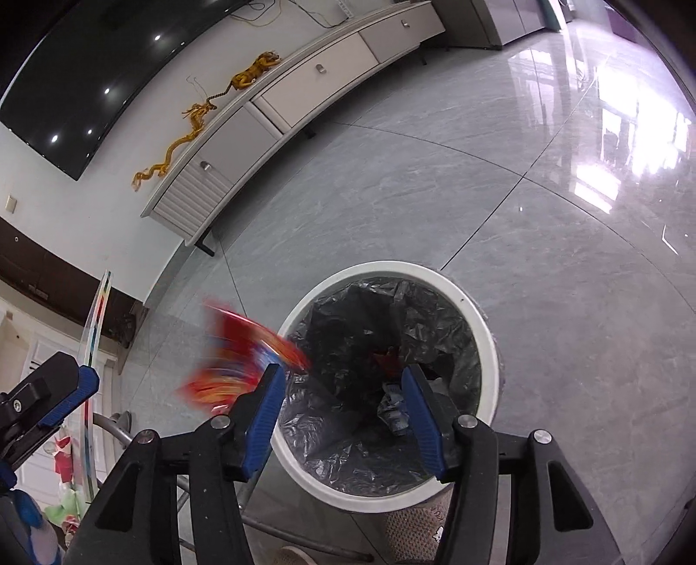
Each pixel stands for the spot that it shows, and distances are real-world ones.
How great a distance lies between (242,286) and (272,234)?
0.212 meters

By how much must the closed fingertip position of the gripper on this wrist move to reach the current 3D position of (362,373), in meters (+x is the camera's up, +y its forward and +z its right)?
(-0.061, 0.235, 0.025)

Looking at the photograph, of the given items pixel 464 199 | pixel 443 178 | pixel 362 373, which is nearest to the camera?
pixel 362 373

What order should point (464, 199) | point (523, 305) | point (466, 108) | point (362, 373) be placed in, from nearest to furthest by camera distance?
point (362, 373) < point (523, 305) < point (464, 199) < point (466, 108)

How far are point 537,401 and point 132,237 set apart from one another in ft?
5.576

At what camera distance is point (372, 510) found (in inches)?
6.83

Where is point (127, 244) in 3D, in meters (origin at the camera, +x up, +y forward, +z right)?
(0.316, 1.073, -1.169)

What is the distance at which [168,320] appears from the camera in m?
1.179

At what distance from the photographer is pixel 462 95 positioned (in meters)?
0.711

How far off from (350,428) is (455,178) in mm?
617

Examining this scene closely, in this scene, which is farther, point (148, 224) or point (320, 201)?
point (148, 224)

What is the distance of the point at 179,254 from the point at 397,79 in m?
1.500

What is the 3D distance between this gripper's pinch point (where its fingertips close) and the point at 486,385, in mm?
120

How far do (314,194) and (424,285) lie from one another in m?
0.739

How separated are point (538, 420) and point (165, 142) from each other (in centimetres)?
158.9

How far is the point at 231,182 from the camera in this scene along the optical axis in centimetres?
95.9

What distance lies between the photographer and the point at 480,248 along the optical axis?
492mm

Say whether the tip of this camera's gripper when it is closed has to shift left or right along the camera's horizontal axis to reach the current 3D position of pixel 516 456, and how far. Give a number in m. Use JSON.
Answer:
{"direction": "right", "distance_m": 0.053}

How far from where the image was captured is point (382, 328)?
1.007 feet

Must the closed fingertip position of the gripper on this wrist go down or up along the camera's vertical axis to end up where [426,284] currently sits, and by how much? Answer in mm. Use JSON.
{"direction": "up", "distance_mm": 54}

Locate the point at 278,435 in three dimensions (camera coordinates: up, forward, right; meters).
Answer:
(-0.144, 0.260, -0.070)

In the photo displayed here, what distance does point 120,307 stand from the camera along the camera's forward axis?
1.753 metres

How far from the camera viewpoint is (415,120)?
0.771 meters

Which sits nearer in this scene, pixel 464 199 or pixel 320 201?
pixel 464 199

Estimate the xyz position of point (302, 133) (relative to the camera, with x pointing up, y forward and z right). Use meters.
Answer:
(0.861, 1.153, -0.208)

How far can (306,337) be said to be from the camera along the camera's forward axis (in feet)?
0.986

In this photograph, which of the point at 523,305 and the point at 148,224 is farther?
the point at 148,224
